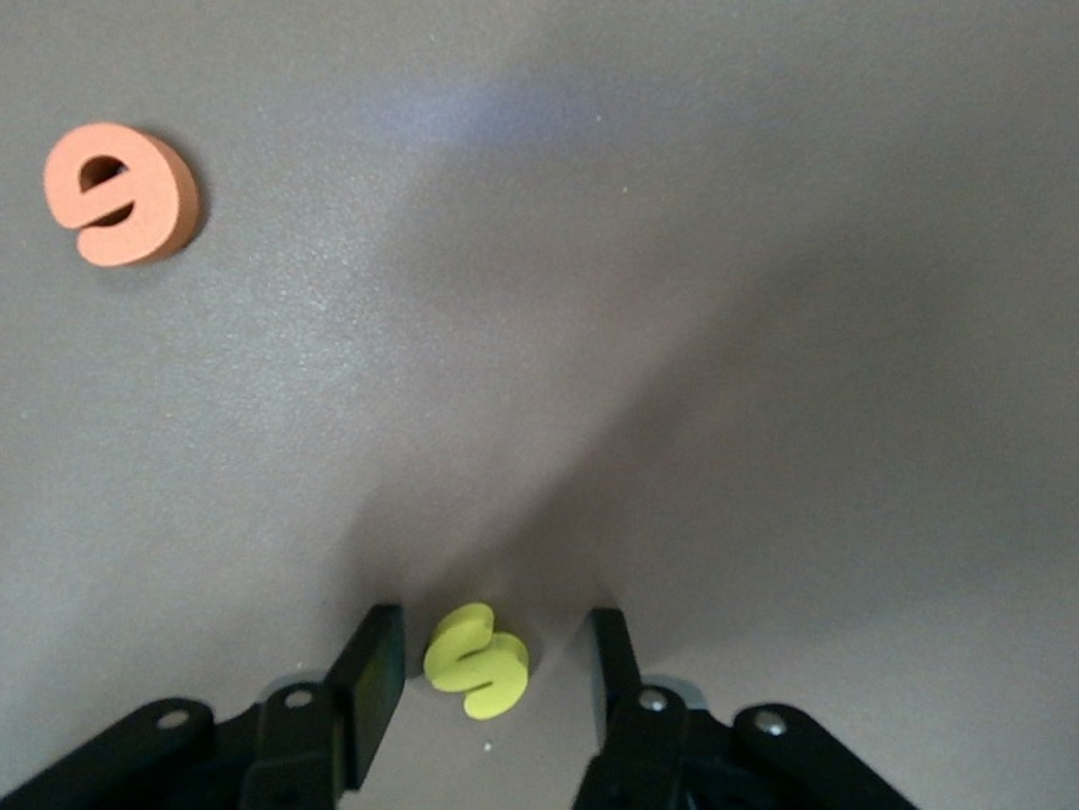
**Question:** open gripper how much for the orange round letter at <120, 194>? In centimetres, please.
**Answer:** 2.8 cm

